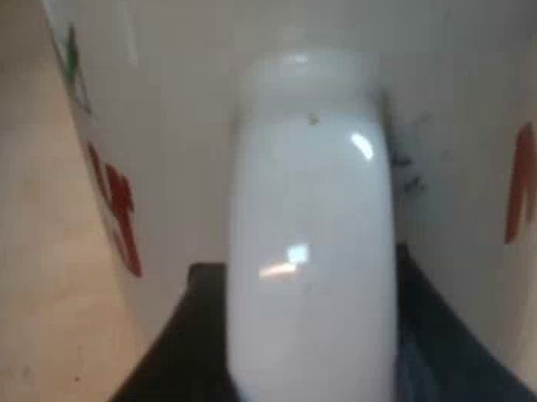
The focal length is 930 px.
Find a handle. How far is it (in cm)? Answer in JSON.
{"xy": [311, 239], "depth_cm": 8.6}
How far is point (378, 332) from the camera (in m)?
0.08
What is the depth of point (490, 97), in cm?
12.3
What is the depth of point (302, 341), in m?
0.08
